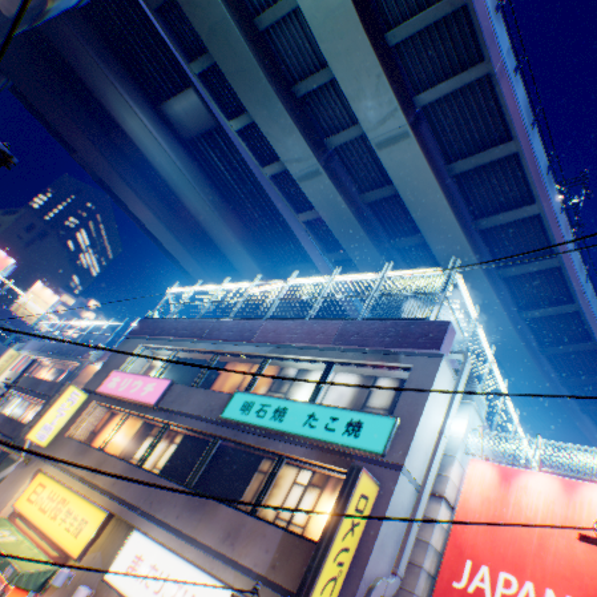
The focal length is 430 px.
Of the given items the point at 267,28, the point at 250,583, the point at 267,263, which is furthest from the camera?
the point at 267,263

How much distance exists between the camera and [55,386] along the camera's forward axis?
2882 centimetres

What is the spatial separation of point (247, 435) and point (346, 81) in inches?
591

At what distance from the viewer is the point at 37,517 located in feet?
47.9

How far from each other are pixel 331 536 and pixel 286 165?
65.6 feet

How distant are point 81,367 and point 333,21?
23.5 m

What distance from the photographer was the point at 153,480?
12.6m

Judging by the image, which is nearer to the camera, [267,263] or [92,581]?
[92,581]

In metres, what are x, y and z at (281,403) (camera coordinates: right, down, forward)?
(-0.43, 2.98, 11.83)

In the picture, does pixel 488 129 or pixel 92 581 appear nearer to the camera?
pixel 92 581

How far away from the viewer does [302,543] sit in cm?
852

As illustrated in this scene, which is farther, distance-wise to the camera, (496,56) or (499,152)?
(499,152)

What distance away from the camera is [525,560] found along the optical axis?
739 centimetres

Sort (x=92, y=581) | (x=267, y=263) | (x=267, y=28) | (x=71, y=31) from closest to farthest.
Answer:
(x=92, y=581) < (x=267, y=28) < (x=71, y=31) < (x=267, y=263)

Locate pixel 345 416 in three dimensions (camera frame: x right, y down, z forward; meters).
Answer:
(1.19, 2.94, 10.23)

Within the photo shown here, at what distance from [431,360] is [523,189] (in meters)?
13.9

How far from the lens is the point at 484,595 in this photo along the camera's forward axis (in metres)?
7.36

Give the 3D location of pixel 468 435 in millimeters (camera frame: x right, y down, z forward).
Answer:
(4182, 3357, 9785)

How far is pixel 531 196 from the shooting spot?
65.4 ft

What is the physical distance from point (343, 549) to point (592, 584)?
442cm

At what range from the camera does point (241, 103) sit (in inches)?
964

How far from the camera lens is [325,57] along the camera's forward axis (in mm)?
18394

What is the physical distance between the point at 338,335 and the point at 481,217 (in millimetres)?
13579
